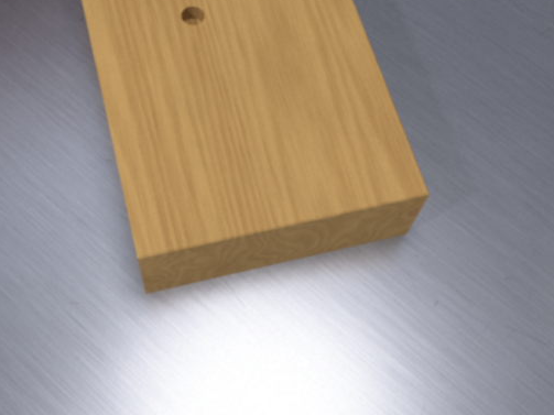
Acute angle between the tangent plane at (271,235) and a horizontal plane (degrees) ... 89
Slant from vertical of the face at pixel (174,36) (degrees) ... 90
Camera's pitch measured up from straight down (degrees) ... 26
